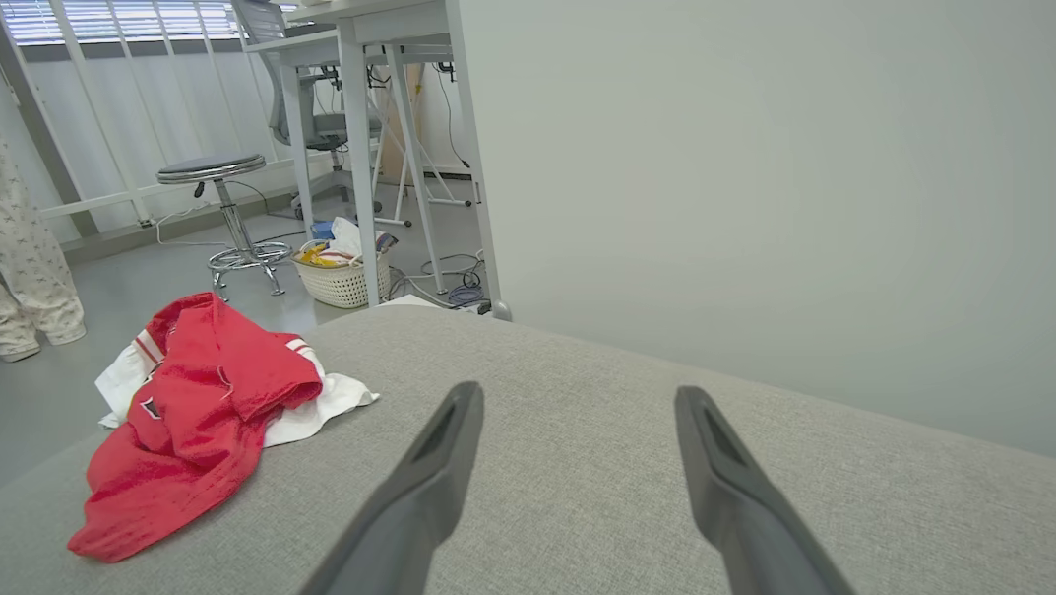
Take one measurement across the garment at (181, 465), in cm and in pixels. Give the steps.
Real span ≈ 20.9 cm
Edges: (136, 554), (253, 323)
Span in pixels = √((253 − 136)² + (554 − 323)²) = 259 px
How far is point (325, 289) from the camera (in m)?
1.516
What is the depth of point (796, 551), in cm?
6.8
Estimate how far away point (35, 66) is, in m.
1.974
